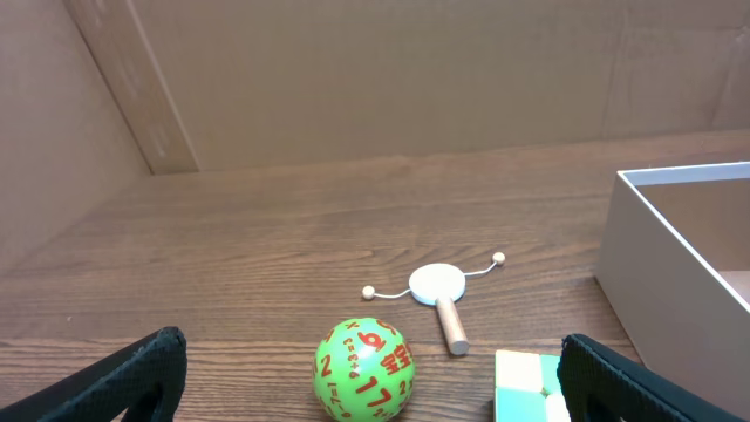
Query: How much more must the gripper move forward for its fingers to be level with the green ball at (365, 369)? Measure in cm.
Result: Roughly 8.4 cm.
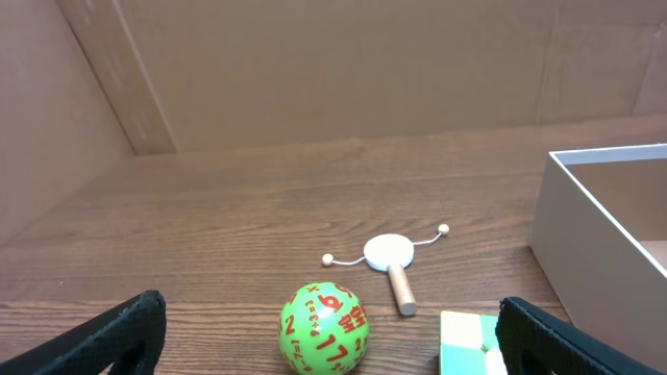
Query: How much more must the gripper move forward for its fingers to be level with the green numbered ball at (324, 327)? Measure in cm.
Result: Roughly 8.4 cm.
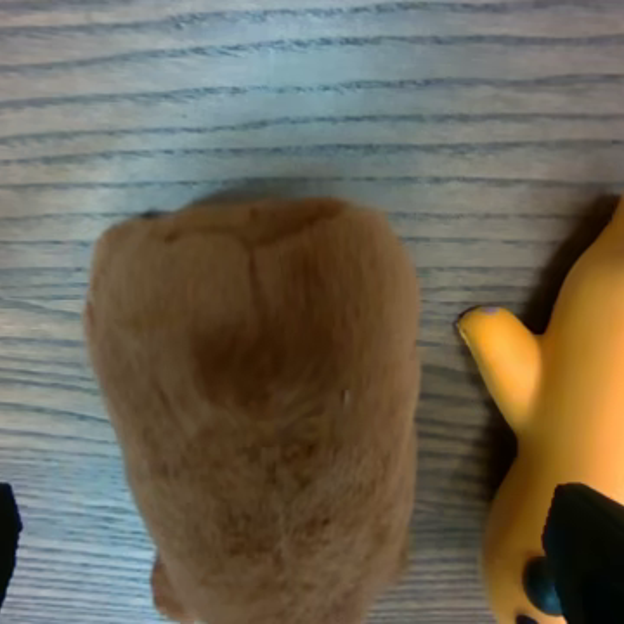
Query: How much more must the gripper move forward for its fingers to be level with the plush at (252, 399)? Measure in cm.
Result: Roughly 1.1 cm.
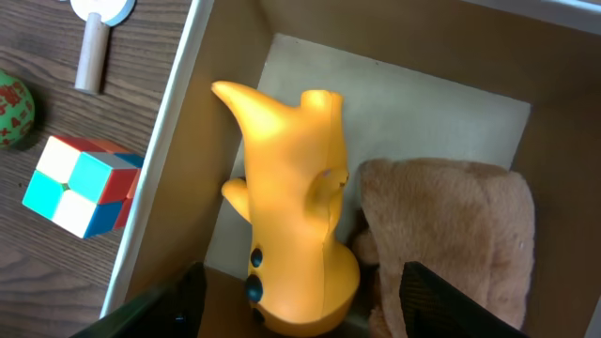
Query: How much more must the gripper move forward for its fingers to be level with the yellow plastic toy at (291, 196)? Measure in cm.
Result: Roughly 6.2 cm.
